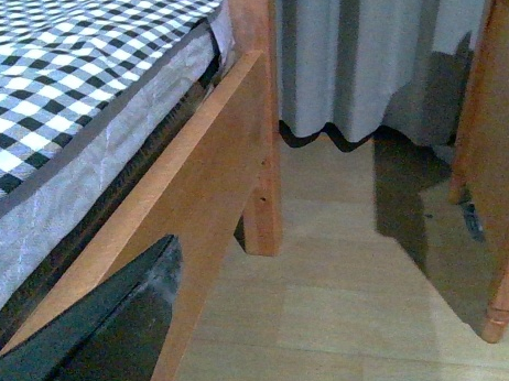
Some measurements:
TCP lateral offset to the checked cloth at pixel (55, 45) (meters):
left 0.190
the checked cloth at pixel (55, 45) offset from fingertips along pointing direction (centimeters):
22.7
